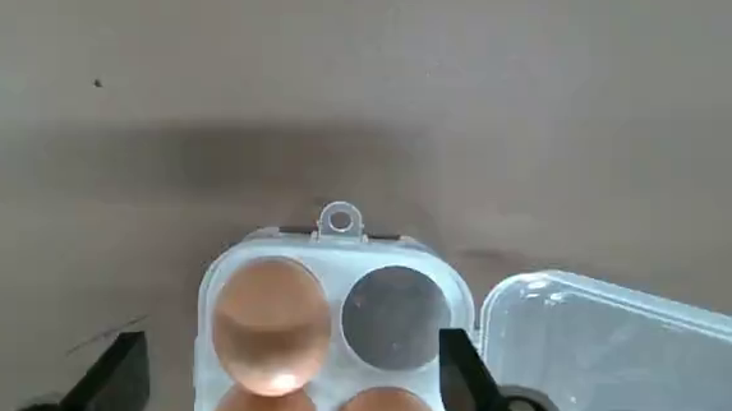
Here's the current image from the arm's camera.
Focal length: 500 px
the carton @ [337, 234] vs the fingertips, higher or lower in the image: higher
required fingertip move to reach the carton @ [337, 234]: 1.3 centimetres right, 2.3 centimetres up and 3.5 centimetres forward
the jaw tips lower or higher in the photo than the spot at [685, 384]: higher
